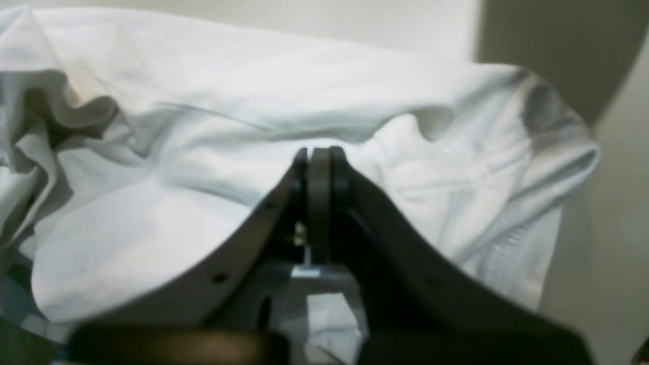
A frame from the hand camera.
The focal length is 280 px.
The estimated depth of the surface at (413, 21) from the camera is 18.3 cm.
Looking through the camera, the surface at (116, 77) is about 15.3 cm away.
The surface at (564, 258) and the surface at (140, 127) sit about 26.4 cm from each other.
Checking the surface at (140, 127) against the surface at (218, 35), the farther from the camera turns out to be the surface at (218, 35).
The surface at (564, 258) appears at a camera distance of 17.7 cm.
